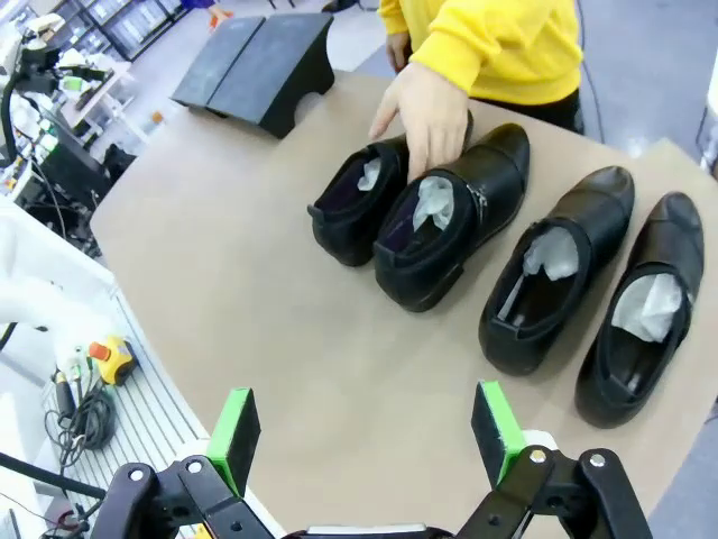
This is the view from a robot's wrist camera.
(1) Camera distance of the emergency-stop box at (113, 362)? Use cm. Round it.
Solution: 74 cm.
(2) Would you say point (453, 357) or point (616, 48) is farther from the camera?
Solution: Point (616, 48).
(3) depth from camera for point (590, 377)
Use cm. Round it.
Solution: 27 cm.
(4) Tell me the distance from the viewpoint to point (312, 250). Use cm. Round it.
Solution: 54 cm.
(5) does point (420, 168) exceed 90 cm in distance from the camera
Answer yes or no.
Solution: No.
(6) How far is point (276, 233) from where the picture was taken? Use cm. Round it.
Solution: 58 cm.
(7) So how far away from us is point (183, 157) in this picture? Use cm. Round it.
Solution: 81 cm.
